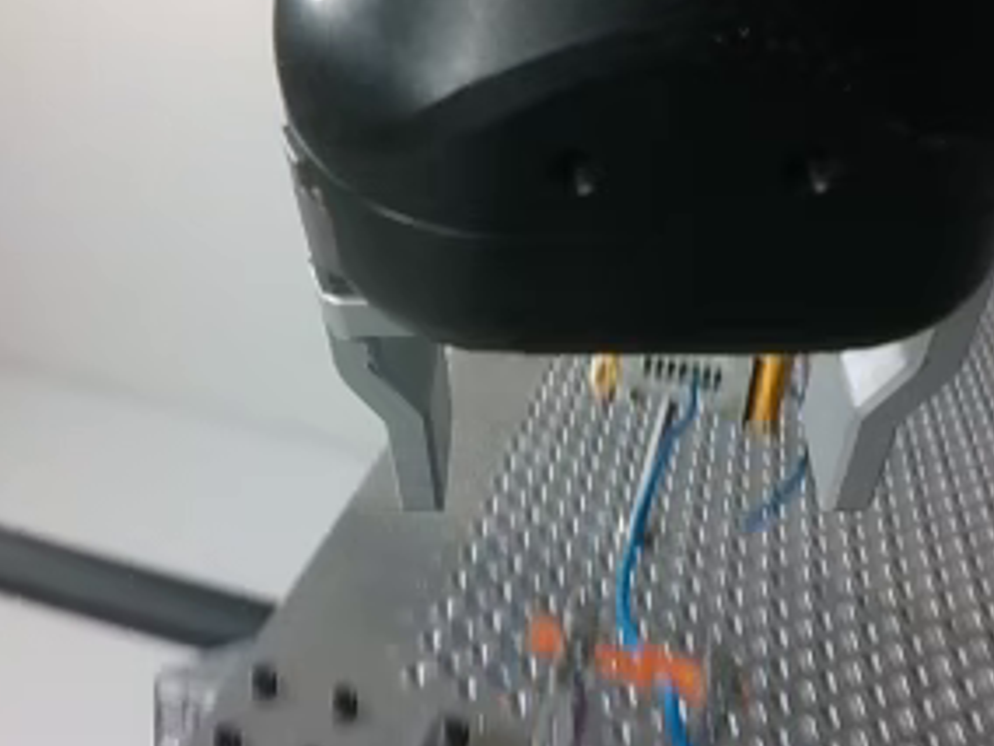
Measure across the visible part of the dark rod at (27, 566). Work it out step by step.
Actual size ≈ 2.4 cm
Opposite edges: (19, 594), (35, 540)
Size in the image = √((35 - 19)² + (594 - 540)²) = 56 px
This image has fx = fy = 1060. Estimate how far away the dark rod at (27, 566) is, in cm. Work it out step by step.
Depth = focal length × actual size / size in the image = 1060 × 2.4 / 56 = 45.4 cm
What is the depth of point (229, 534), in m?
1.51
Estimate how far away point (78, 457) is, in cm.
159.6
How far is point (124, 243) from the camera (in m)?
1.60
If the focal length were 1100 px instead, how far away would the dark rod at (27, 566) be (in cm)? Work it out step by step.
Depth = focal length × actual size / size in the image = 1100 × 2.4 / 56 = 47.1 cm
